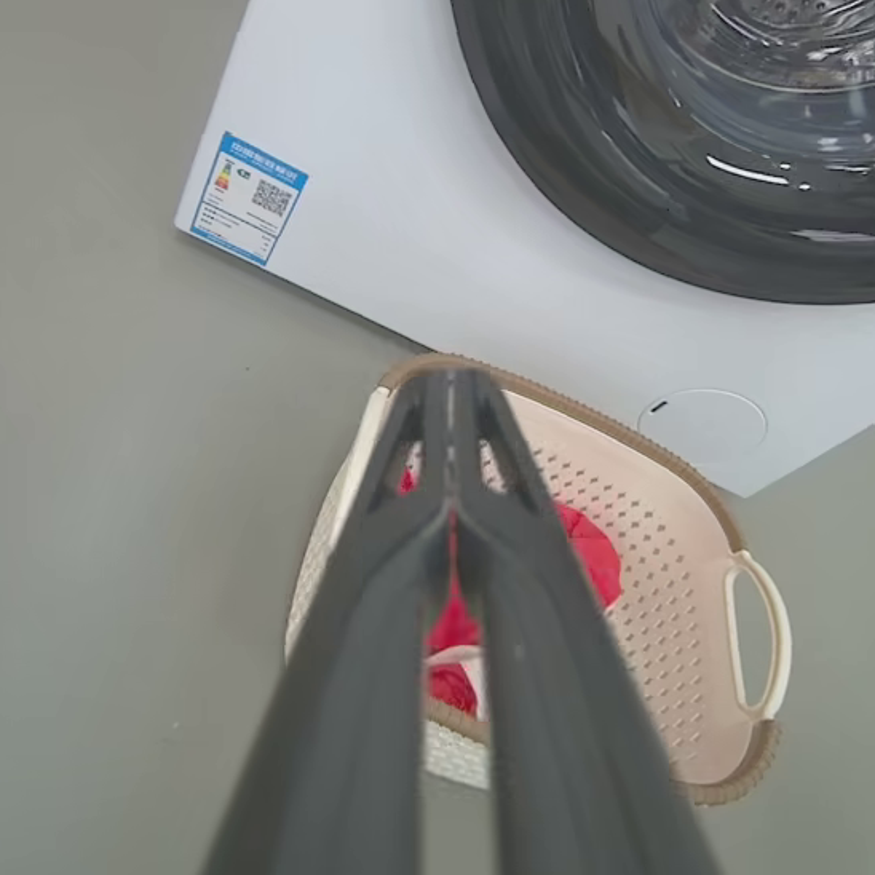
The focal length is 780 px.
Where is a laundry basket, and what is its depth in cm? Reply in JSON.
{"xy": [617, 478], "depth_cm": 61.8}
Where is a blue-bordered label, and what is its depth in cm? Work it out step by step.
Pixel: (254, 186)
Edge pixels: (206, 181), (286, 221)
Apparent size = sqrt((286 - 206)^2 + (221 - 181)^2) = 89 px
True size: about 7.6 cm
Depth = focal length * true size / apparent size = 780 * 7.6 / 89 = 66.6 cm
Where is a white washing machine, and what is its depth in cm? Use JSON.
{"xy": [787, 26], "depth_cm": 52.5}
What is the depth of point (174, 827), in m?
0.443
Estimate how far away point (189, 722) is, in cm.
48.0
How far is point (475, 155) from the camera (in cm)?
59.8
